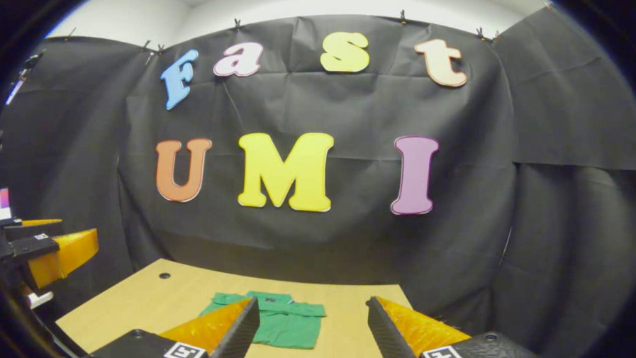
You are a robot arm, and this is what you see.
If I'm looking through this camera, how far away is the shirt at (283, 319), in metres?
The camera is 0.572 m from the shirt at (283, 319).
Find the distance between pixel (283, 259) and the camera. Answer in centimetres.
The depth is 81.6 cm.
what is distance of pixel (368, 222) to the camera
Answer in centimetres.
That's 76.6 cm.
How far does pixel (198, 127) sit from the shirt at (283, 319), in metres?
Roughly 0.904 m in a straight line.
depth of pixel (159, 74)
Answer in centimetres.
Somewhere near 86.3 cm.
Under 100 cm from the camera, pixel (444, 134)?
Yes
